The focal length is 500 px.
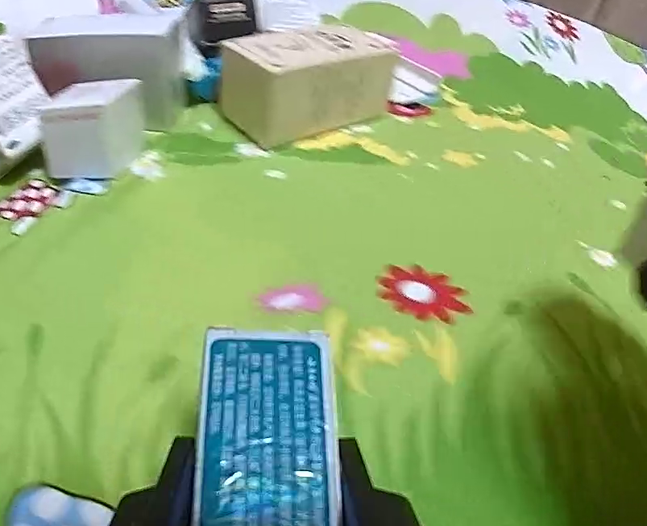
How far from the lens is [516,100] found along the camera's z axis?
0.386 meters

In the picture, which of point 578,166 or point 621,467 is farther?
point 578,166

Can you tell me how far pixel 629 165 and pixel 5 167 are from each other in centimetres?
44.2

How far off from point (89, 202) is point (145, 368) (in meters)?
0.100

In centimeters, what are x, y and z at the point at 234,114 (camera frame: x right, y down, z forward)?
(-5.0, -8.8, 27.8)

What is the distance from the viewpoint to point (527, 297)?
8.59 inches

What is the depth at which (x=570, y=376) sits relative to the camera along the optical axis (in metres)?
0.189

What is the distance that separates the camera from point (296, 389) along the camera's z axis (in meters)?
0.107

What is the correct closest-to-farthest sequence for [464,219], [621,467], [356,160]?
[621,467] → [464,219] → [356,160]

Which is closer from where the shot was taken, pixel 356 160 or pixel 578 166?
pixel 356 160

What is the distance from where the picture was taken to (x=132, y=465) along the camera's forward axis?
13.8 centimetres

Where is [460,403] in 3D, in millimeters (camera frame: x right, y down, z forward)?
(51, 50, 173)

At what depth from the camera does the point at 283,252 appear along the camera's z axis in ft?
0.703

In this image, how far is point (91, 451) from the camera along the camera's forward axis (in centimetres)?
13.8

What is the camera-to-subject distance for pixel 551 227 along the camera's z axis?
10.33 inches

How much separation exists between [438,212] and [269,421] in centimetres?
17.8

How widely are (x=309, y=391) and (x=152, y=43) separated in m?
0.213

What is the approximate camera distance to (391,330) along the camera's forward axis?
0.631ft

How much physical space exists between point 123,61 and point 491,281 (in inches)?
8.68

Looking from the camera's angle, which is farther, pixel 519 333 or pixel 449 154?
pixel 449 154

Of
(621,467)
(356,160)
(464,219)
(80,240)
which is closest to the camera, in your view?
(621,467)

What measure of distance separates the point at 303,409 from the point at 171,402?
0.234ft

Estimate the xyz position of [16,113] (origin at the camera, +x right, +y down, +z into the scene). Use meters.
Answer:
(-0.153, -0.082, 0.211)
